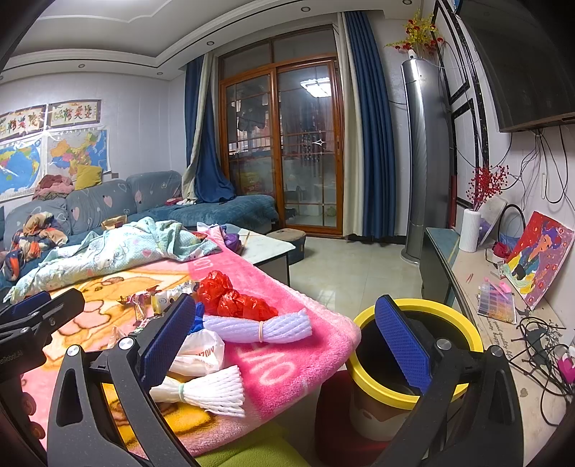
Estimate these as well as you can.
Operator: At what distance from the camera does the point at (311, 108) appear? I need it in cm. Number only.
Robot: 230.0
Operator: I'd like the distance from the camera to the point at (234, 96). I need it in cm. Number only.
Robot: 259.4
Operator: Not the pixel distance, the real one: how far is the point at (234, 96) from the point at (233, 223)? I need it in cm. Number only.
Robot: 199.3
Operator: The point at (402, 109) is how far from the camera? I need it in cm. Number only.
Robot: 168.9
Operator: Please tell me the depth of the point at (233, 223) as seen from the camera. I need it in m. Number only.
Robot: 1.913
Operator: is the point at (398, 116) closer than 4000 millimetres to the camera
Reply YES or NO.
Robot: YES
